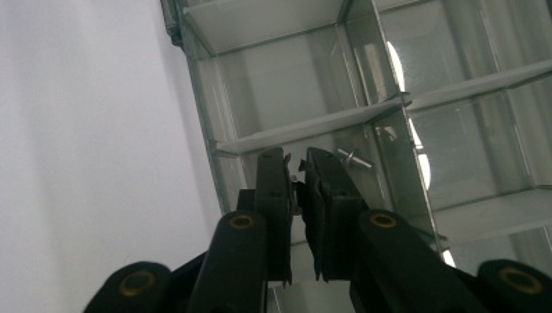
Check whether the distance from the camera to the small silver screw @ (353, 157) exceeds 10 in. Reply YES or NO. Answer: NO
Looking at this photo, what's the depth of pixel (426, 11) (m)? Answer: about 0.140 m
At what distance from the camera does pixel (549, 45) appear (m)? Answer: about 0.137 m
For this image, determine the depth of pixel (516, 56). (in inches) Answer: about 5.4 in
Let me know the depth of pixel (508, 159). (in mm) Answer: about 137 mm
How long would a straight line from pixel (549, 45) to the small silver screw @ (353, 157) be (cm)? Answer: about 10.1 cm
